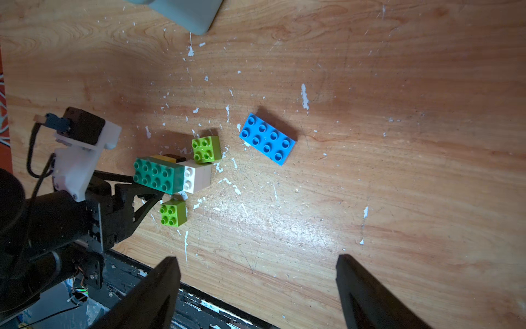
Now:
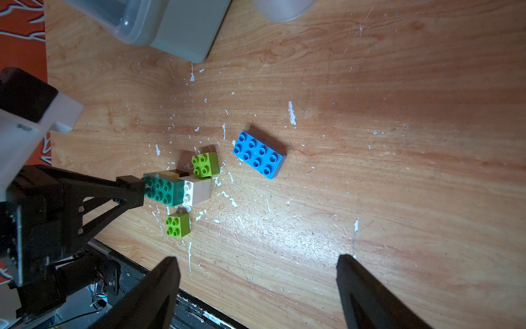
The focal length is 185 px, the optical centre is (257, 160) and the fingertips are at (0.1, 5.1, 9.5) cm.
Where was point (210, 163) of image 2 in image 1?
[212, 147]
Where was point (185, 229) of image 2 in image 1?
[181, 217]
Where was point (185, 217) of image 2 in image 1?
[181, 205]
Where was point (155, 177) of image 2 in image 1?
[151, 162]
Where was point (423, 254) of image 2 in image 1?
[428, 238]
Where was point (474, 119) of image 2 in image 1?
[487, 110]
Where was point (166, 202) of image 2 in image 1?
[165, 189]
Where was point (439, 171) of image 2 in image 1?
[449, 159]
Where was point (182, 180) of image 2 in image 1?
[182, 166]
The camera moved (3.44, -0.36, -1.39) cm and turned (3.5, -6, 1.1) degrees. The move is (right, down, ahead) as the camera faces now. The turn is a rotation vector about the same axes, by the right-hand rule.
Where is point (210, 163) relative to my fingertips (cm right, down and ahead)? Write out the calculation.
Match in image 1: (212, 147)
Lens distortion: small
Without the rotation = (212, 147) rotated by (-3.5, 6, -1.1) degrees = (232, 159)
Disparity in x = 232 - 210 = 22 px
Pixels from centre = 232 - 257 = -25 px
Depth = (focal length * move right - pixels from centre * move ahead) / disparity = (185 * 3.44 - (-25) * (-1.39)) / 22 = (636.4 - 34.75) / 22 = 601.65 / 22 = 27.3 cm
Right of the camera = (x - centre x) * depth / focal length = (210 - 257) * 27.3 / 185 = -6.9 cm
Down from the camera = (y - centre y) * depth / focal length = (163 - 160) * 27.3 / 185 = 0.4 cm
Offset = (right, down, depth) - fingertips = (-6.9, 0.4, 27.3) - (0.1, 5.1, 9.5) = (-7.0, -4.7, 17.8) cm
Would the fingertips close on that exact spot? no
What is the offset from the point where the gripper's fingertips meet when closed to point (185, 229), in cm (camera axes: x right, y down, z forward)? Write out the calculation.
Match in image 1: (181, 217)
Lens distortion: small
Without the rotation = (181, 217) rotated by (-3.5, 6, -1.1) degrees = (203, 229)
Disparity in x = 203 - 185 = 18 px
Pixels from centre = 203 - 257 = -54 px
Depth = (focal length * move right - pixels from centre * move ahead) / disparity = (185 * 3.44 - (-54) * (-1.39)) / 18 = (636.4 - 75.06) / 18 = 561.34 / 18 = 31.2 cm
Right of the camera ~ -12.2 cm
Down from the camera ~ 10.8 cm
Offset = (right, down, depth) - fingertips = (-12.2, 10.8, 31.2) - (0.1, 5.1, 9.5) = (-12.3, 5.7, 21.7) cm
Would the fingertips close on that exact spot? no
